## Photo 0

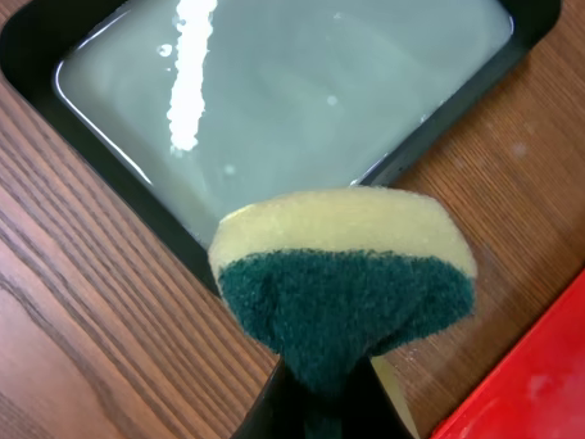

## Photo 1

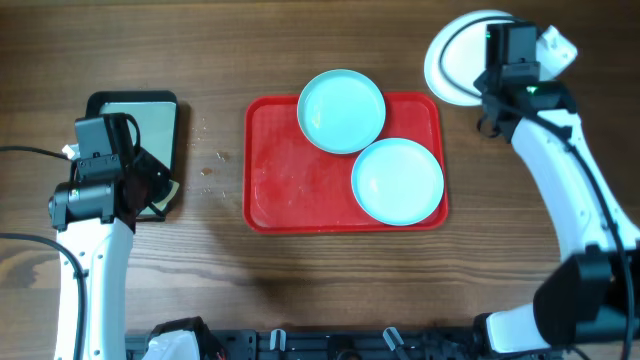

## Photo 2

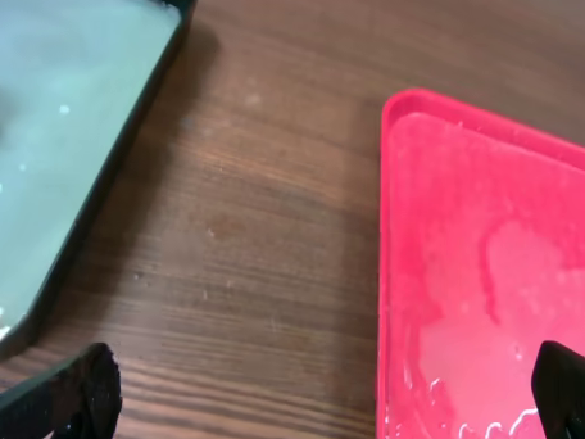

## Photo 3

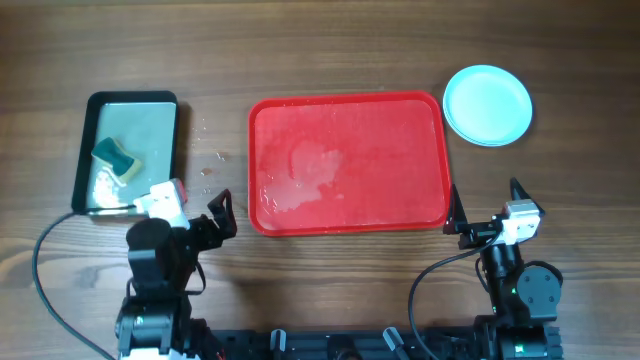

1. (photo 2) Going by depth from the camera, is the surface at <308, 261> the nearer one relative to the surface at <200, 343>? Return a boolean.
false
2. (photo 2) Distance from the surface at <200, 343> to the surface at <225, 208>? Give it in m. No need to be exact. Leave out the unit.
0.08
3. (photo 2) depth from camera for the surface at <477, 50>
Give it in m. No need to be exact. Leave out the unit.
0.41
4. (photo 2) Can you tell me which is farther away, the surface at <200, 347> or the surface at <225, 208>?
surface at <225, 208>
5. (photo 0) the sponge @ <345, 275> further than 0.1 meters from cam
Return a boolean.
false
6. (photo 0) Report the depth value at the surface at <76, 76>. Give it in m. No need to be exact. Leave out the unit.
0.25
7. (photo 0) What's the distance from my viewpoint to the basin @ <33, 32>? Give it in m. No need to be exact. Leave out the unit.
0.22
